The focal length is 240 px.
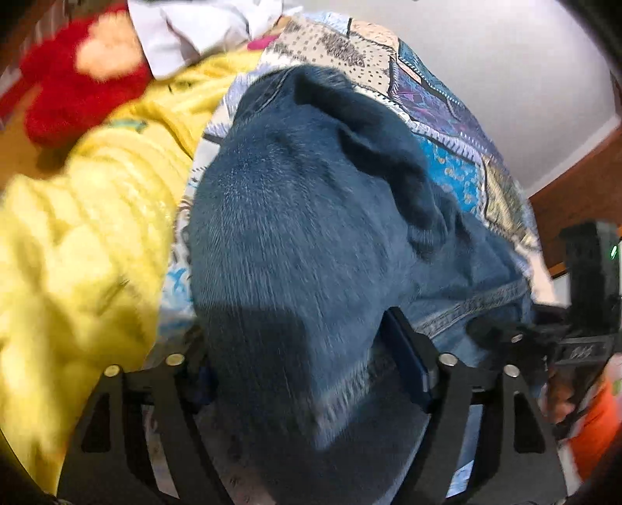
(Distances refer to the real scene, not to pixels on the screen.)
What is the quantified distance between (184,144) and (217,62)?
7.72 inches

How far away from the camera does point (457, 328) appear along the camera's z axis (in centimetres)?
12.0

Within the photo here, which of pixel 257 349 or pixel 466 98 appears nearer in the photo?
pixel 257 349

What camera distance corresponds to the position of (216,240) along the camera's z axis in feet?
0.27

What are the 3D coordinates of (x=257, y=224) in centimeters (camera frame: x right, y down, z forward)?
(-1.9, -0.9, 8.1)

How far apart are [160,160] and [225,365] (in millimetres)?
149

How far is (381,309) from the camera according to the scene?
0.09 m

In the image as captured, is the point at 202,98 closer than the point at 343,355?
No

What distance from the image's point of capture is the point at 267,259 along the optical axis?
0.255 ft

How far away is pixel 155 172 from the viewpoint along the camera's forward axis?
0.13 meters

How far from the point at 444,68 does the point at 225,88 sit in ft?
4.20

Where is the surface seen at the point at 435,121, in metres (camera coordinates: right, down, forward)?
(0.239, -0.249, 0.366)

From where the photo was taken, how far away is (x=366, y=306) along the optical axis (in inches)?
3.35

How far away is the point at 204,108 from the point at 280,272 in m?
0.20

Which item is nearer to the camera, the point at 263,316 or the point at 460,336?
the point at 263,316

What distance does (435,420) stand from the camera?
0.142 feet

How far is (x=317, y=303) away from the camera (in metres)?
0.08

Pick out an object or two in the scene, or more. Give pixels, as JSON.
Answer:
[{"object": "yellow blanket", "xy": [85, 241]}, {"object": "wooden door", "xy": [575, 194]}, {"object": "red plush toy", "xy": [73, 93]}]
